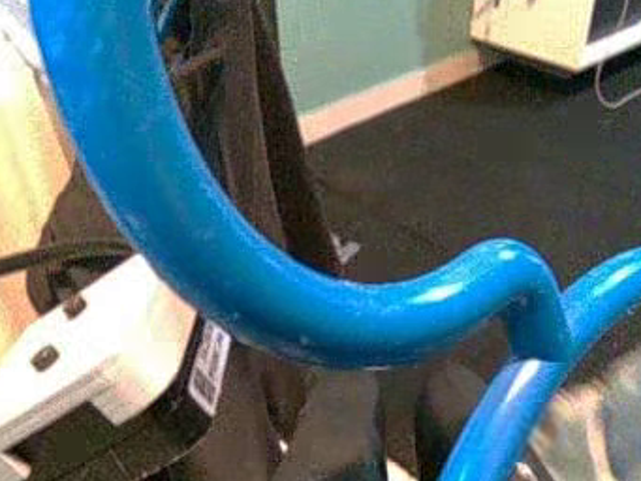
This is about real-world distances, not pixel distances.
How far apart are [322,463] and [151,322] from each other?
76mm

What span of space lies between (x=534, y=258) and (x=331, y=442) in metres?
0.027

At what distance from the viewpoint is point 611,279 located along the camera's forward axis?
7.7 centimetres

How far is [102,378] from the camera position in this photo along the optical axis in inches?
5.38

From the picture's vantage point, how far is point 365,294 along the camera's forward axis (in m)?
0.061

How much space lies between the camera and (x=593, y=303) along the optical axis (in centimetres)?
7.3

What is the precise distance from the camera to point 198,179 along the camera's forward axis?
60 millimetres

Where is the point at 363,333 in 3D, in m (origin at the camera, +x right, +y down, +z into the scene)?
(0.003, 0.007, 0.059)

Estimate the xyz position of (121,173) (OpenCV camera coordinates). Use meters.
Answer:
(-0.015, -0.005, 0.059)

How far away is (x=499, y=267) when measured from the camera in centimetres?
6.3

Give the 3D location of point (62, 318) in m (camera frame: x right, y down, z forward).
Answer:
(-0.055, 0.017, 0.162)

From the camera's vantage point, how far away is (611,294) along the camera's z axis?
7.5 cm

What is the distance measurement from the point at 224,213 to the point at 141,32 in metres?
0.015

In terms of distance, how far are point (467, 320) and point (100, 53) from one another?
3.6 cm

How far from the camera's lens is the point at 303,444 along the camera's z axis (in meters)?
0.077

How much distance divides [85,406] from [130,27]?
0.313 feet

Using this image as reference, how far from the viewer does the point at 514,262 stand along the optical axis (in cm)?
6.4
